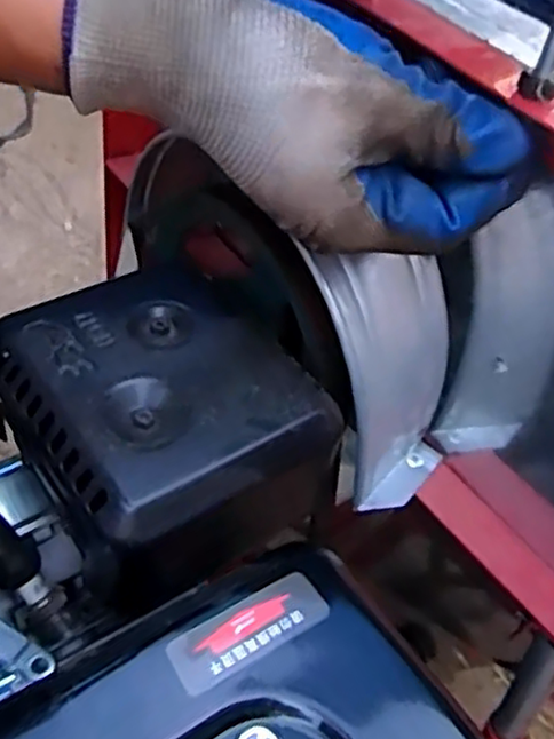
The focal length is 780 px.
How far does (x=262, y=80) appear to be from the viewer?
24.4 centimetres

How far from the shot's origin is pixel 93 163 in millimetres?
1358

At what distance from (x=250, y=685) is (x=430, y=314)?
0.184 m

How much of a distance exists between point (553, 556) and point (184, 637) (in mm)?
209

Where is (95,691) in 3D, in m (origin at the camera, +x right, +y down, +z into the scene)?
(-0.052, 0.093, 0.224)

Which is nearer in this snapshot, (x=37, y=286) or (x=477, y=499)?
(x=477, y=499)

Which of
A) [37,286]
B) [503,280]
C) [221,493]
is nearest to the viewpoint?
[221,493]

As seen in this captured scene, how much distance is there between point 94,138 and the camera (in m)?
1.379

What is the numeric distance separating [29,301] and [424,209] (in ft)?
3.203

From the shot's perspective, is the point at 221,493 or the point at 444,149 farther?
the point at 221,493

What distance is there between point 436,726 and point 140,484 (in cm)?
12.6

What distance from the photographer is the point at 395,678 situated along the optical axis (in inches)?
9.74

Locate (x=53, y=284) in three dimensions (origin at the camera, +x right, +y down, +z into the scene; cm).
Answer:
(-34.0, -13.0, 117.9)

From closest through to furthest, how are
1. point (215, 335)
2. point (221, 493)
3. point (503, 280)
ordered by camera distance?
1. point (221, 493)
2. point (215, 335)
3. point (503, 280)

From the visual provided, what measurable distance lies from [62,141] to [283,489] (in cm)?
116.7

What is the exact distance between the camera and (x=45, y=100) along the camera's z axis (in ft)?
4.670

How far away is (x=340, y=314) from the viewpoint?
1.051 feet

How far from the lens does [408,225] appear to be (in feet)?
0.886

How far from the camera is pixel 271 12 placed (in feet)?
0.799

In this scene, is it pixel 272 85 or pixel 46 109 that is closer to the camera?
pixel 272 85

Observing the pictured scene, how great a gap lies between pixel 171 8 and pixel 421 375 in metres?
0.192

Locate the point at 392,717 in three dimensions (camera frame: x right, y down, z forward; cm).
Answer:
(3.5, 10.6, 23.8)

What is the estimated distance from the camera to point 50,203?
128.9cm
